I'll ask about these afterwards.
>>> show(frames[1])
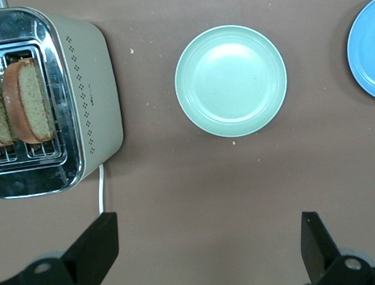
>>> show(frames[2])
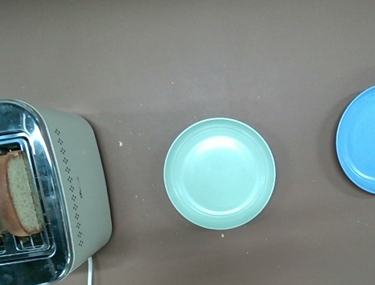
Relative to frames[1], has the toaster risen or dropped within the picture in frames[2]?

dropped

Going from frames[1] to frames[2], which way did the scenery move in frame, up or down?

down

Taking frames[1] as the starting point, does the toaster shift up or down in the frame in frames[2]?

down

